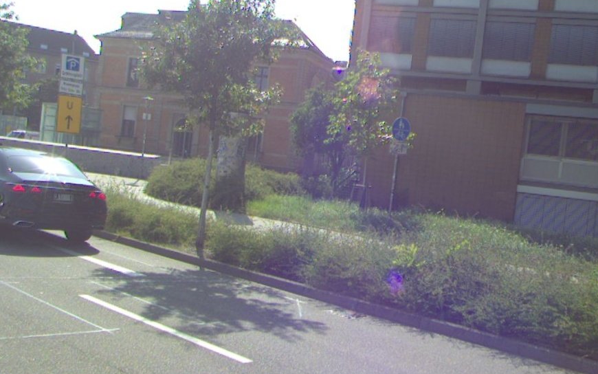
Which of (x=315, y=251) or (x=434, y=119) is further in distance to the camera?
(x=434, y=119)

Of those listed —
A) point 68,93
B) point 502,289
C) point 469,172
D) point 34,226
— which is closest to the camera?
point 502,289

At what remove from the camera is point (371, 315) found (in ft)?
28.2

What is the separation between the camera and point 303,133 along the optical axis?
120 ft

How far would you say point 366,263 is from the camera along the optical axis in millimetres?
9213

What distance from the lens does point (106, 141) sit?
61864mm

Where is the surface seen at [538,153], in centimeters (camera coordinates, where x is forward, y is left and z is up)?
(2486, -901, 120)

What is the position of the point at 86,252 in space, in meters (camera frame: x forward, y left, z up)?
(11.22, 3.39, -1.02)

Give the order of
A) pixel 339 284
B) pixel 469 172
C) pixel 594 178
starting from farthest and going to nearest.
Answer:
pixel 469 172, pixel 594 178, pixel 339 284

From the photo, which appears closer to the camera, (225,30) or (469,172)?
(225,30)

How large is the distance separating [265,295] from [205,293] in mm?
844

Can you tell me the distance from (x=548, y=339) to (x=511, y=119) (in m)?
19.1

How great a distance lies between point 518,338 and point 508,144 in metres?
18.7

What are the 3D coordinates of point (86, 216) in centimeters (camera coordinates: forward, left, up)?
(1124, 340, -45)

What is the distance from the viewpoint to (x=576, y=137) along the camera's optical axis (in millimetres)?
24293

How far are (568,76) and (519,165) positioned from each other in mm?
13649

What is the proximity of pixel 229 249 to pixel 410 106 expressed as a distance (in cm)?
1710

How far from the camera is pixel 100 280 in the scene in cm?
882

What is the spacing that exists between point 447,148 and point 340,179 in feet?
42.7

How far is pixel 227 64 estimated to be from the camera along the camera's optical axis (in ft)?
37.4

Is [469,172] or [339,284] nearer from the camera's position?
[339,284]

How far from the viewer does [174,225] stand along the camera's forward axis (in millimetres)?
13349

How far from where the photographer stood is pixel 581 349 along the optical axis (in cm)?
698
